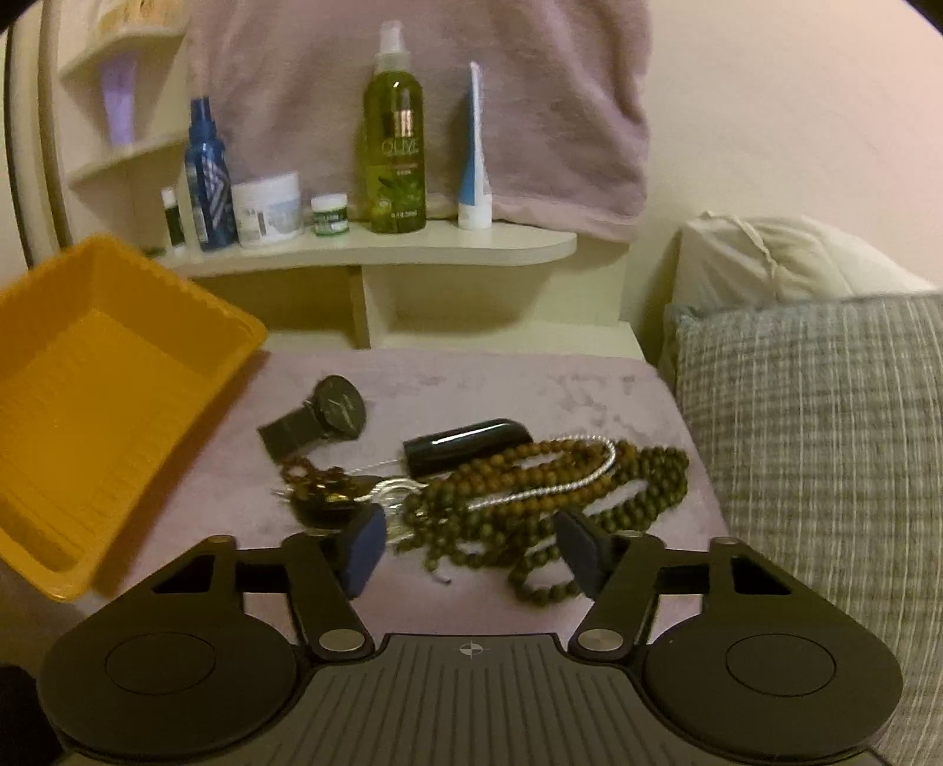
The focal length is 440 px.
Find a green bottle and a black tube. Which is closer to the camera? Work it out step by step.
Green bottle: pixel (395, 148), depth ≈ 28.9 cm
Black tube: pixel (466, 442), depth ≈ 25.5 cm
Compare the depths: 25.5 < 28.9
Closer to the camera: black tube
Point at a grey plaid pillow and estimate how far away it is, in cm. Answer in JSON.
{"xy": [826, 425], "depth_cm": 18.0}
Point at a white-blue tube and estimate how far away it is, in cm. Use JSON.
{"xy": [475, 159], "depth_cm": 29.5}
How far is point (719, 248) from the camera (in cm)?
31.8
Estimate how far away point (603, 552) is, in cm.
8.9
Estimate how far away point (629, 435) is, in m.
0.28
